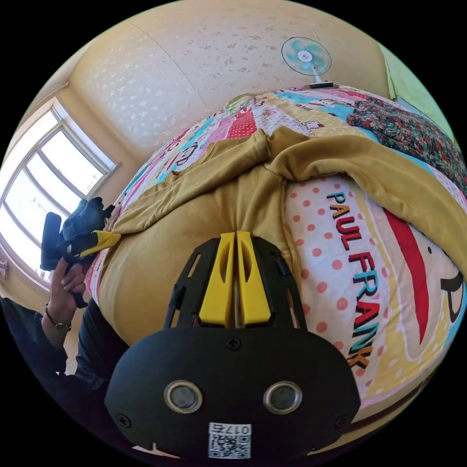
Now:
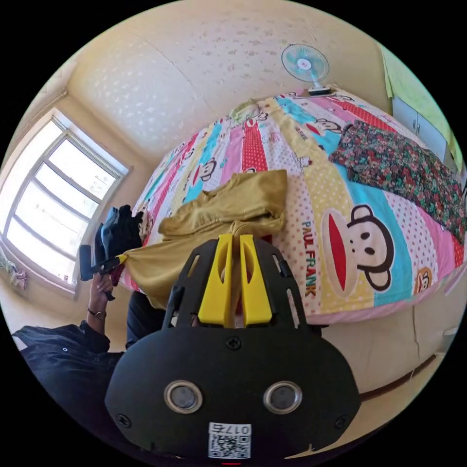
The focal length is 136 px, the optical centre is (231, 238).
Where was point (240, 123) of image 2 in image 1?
[233, 113]
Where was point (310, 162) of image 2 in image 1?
[321, 125]
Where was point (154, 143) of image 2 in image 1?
[145, 139]
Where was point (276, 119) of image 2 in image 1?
[273, 103]
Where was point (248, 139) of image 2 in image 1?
[239, 120]
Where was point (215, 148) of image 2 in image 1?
[201, 135]
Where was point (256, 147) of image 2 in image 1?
[246, 122]
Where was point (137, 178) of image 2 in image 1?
[123, 175]
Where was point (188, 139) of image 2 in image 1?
[178, 134]
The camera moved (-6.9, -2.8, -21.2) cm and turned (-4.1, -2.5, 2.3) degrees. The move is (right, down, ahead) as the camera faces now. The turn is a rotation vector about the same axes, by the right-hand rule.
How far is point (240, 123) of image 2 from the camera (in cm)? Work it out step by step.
In image 1: (233, 113)
Lens distortion: too large to triangulate
Depth ≈ 92.4 cm
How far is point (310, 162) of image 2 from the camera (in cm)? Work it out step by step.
In image 1: (321, 125)
Lens distortion: too large to triangulate
Depth ≈ 40.4 cm
